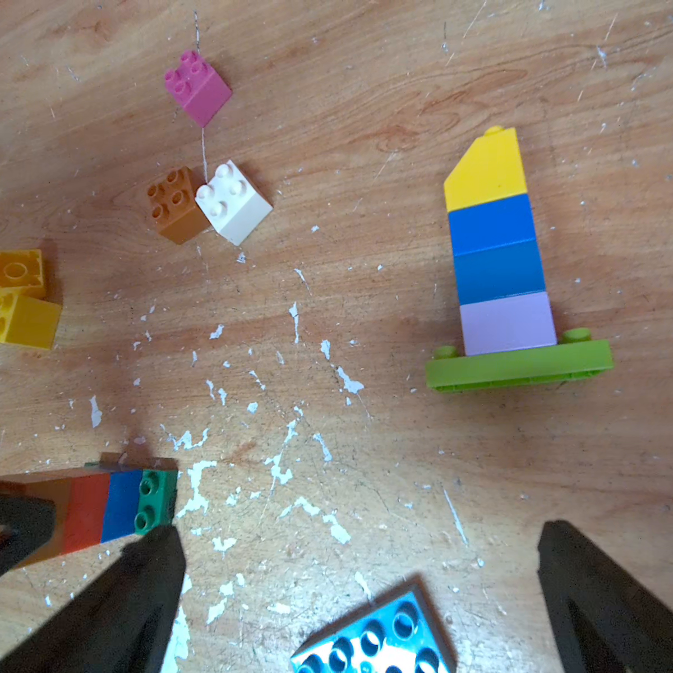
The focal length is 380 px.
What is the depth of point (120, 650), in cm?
7.6
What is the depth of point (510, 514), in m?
0.157
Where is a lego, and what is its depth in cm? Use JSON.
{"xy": [231, 202], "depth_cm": 21.8}
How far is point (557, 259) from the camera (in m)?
0.172
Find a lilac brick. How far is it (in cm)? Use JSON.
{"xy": [511, 323], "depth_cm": 14.3}
